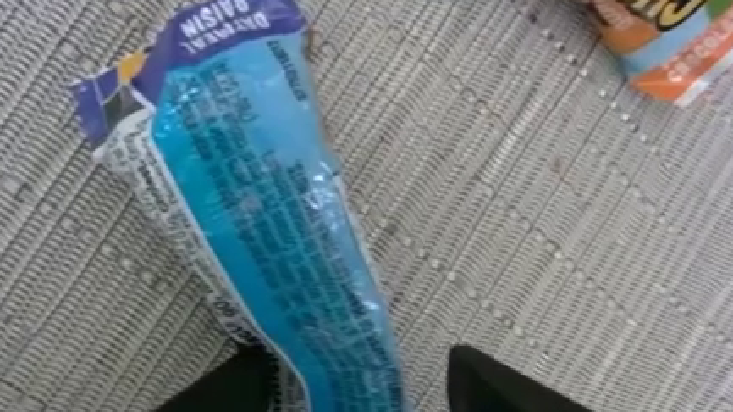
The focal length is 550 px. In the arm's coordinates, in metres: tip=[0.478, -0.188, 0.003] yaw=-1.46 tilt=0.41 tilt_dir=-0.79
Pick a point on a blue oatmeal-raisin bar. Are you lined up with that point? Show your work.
Blue oatmeal-raisin bar: at (270, 307)
Going straight down, the gripper lands at: (359, 374)
Gap right in the image ≈ -0.022 m
Gap up in the image ≈ 0.018 m
Image right, in the arm's axes = (cos(yaw), sin(yaw)) = (cos(-1.46), sin(-1.46)) = (0.111, -0.994)
Image up, in the arm's axes = (-sin(yaw), cos(yaw)) = (0.994, 0.111)
Move = gap right × image right + gap up × image up = -0.022 × (0.111, -0.994) + 0.018 × (0.994, 0.111) = (0.015, 0.024) m
New position = tip + move = (0.478, -0.188) + (0.015, 0.024) = (0.493, -0.164) m
Distance to move = √(0.015² + 0.024²) = 0.028 m
Lined up (within 0.02 m)? 0.028 ≥ 0.02, so no
